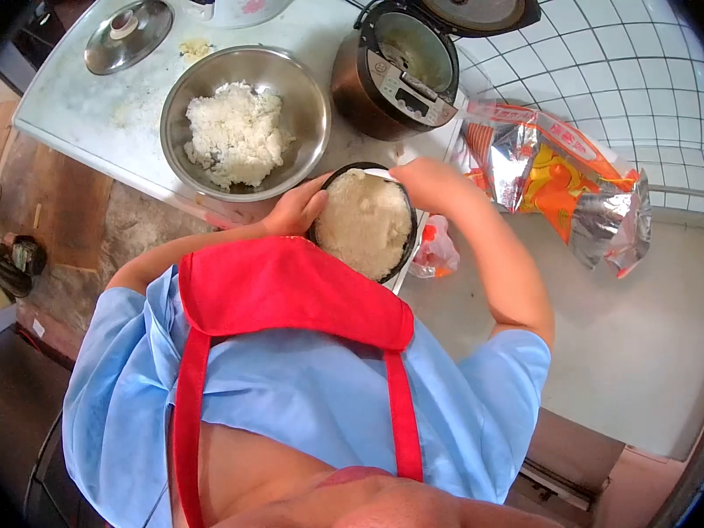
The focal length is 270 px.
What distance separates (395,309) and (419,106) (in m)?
0.331

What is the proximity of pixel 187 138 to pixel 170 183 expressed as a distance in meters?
0.092

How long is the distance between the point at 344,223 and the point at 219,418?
0.341 meters

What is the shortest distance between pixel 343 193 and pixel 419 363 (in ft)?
0.946

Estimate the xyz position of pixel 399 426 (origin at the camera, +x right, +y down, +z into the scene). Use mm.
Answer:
(35, 119, 170)

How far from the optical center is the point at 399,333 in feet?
0.751

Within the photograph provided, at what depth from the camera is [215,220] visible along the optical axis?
1.421ft

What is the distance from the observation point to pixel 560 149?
434 millimetres

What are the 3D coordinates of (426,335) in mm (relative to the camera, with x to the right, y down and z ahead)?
(71, 68, 245)

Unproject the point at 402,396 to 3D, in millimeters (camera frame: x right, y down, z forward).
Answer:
(39, 102, 188)

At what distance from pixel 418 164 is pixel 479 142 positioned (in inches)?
18.97

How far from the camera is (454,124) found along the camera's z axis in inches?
25.75

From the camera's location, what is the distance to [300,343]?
192 mm

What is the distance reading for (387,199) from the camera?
44.8 cm

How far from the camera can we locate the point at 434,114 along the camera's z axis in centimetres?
39.5

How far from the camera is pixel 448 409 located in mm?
191

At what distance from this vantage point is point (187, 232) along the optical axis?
3.576 feet
